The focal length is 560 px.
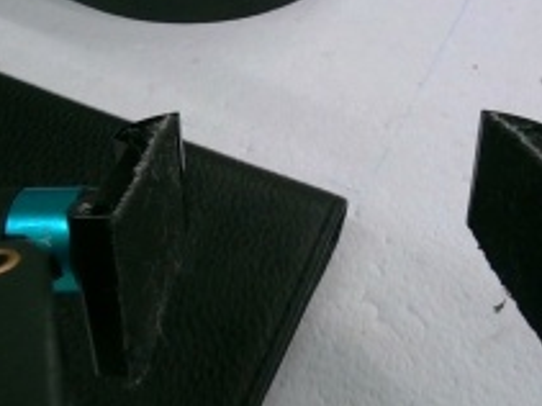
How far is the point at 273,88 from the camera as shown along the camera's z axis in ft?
0.645

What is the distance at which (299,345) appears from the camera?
5.49 inches

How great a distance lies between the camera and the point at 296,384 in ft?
0.439

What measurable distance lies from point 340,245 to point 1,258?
100 millimetres

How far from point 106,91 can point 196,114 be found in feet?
0.112

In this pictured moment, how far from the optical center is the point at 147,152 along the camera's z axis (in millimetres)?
93

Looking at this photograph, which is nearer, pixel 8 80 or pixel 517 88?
pixel 8 80

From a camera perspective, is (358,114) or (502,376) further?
(358,114)

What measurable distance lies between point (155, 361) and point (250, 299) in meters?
0.025

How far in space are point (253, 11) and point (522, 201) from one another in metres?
0.157

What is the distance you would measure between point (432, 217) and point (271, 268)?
0.055 meters

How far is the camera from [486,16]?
0.227 m

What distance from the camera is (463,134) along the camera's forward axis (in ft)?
0.605

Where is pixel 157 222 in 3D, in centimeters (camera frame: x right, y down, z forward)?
(-1.9, 0.3, 9.3)

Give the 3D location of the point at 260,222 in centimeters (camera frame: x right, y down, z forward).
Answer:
(-0.3, 0.5, 14.5)

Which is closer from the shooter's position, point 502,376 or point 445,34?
point 502,376

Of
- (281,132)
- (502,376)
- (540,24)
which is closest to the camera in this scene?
(502,376)

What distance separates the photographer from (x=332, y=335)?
14.1 centimetres

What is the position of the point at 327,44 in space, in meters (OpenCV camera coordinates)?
(0.022, -0.061, 0.213)

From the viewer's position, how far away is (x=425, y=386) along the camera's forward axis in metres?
0.133

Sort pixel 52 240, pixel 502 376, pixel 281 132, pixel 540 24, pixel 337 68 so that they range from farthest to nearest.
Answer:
1. pixel 540 24
2. pixel 337 68
3. pixel 281 132
4. pixel 502 376
5. pixel 52 240

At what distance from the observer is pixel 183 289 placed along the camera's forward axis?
0.441 ft

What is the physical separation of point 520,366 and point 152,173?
103 millimetres
